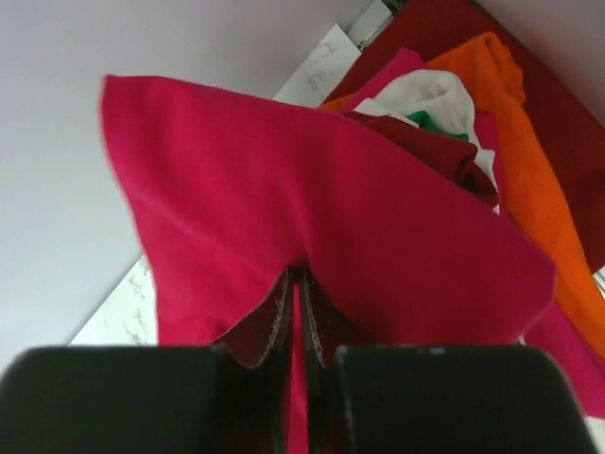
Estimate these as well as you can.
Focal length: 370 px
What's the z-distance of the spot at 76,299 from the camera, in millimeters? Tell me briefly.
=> The spot at 76,299 appears at a camera distance of 494 millimeters.
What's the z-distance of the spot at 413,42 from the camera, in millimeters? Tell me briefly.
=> The spot at 413,42 appears at a camera distance of 270 millimeters.
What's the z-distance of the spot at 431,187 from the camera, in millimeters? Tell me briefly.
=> The spot at 431,187 appears at a camera distance of 130 millimeters.
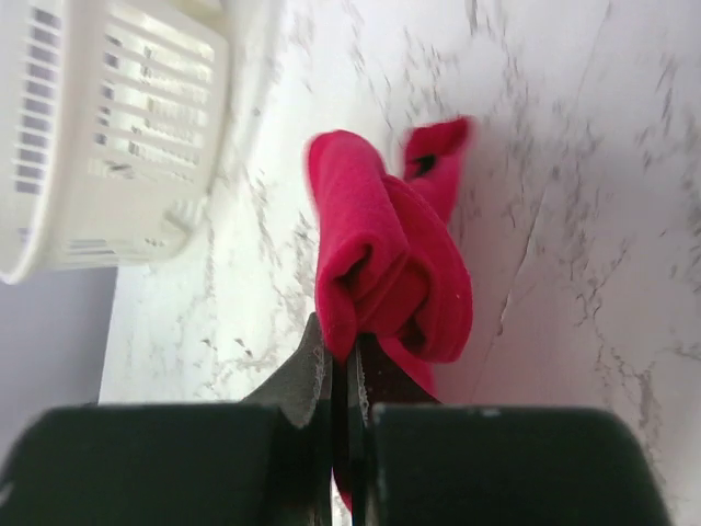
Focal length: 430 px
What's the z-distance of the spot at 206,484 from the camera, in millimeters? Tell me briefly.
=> The spot at 206,484 appears at a camera distance of 30 millimeters.
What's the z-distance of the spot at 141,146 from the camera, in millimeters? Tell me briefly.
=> The spot at 141,146 appears at a camera distance of 393 millimeters.
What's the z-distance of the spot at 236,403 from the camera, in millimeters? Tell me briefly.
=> The spot at 236,403 appears at a camera distance of 35 millimeters.
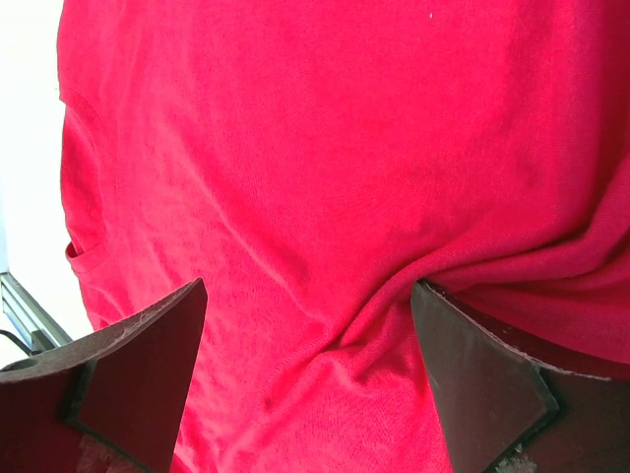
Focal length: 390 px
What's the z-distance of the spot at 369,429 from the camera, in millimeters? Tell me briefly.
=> The spot at 369,429 appears at a camera distance of 172 millimeters.
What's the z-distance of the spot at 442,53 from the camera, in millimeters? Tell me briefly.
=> The spot at 442,53 appears at a camera distance of 136 millimeters.
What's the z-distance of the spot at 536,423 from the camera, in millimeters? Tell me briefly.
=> The spot at 536,423 appears at a camera distance of 68 millimeters.
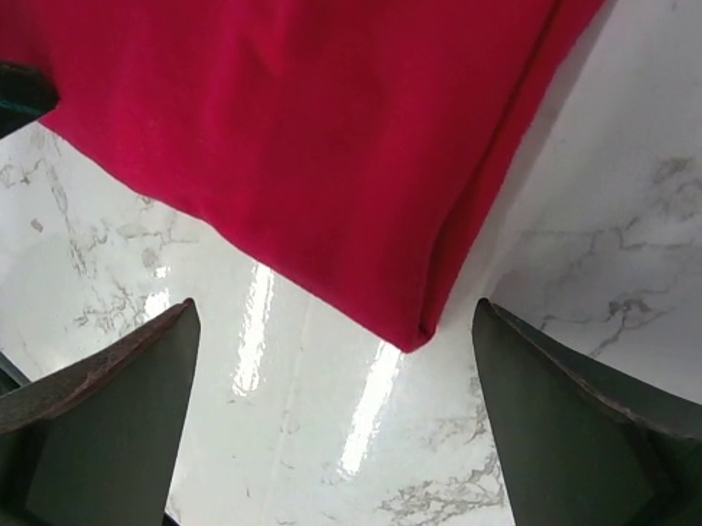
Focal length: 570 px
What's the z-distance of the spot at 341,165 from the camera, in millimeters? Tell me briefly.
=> The spot at 341,165 appears at a camera distance of 138 millimeters.
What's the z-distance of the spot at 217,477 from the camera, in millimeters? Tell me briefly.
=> The spot at 217,477 appears at a camera distance of 273 millimeters.
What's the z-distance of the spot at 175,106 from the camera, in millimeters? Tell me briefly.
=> The spot at 175,106 appears at a camera distance of 149 millimeters.
